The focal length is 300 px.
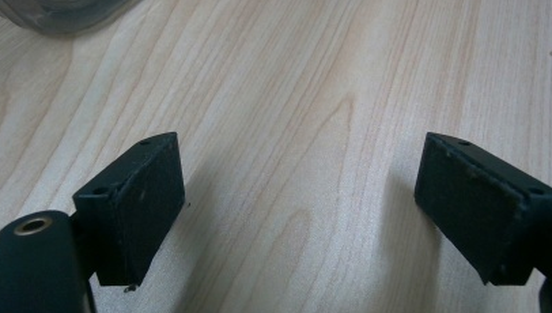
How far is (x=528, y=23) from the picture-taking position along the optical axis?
0.433 ft

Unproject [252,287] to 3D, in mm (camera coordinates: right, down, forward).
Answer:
(-7, 40, 89)

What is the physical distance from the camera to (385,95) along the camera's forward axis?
11.7 cm

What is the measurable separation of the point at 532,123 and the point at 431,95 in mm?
39

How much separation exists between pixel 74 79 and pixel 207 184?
0.074 metres

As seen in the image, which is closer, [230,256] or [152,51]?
[230,256]

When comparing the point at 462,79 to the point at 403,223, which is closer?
the point at 403,223

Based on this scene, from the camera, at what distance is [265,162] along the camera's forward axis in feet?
0.346

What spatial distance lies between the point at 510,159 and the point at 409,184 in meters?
0.040

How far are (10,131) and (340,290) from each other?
13.1 centimetres

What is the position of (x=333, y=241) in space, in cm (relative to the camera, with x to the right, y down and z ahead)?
(1.9, 2.7, 9.5)

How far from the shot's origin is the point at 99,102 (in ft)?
0.379

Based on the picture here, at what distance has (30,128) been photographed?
0.111 metres

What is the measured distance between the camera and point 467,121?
112 millimetres

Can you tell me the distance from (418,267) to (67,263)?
0.091m

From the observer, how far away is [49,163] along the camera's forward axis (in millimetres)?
106

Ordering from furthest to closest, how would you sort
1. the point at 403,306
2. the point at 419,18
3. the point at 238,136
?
the point at 419,18, the point at 238,136, the point at 403,306

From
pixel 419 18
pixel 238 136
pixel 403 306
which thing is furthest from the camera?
pixel 419 18

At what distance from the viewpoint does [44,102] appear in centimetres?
11.6

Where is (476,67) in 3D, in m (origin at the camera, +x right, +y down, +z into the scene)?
(0.084, -0.037, 0.122)

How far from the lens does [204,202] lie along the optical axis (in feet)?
0.328

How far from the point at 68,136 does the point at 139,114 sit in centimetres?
2.6

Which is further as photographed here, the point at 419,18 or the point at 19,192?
the point at 419,18
